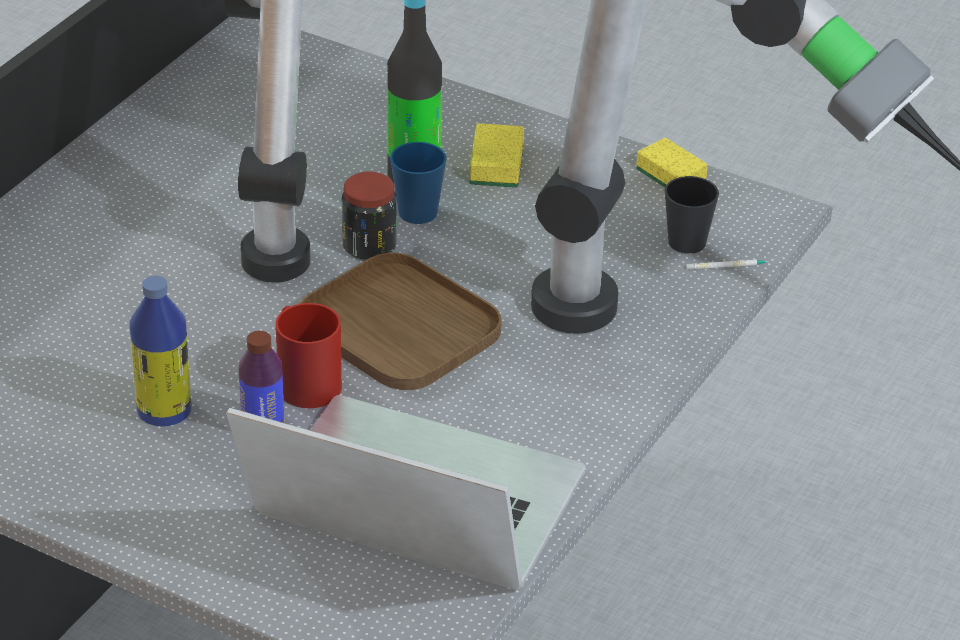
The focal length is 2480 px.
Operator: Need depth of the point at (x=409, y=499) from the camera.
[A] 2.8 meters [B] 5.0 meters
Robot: A
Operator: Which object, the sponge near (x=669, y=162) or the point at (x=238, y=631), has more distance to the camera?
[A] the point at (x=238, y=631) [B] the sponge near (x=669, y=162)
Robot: B
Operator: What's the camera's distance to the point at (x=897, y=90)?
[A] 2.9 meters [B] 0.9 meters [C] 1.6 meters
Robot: A
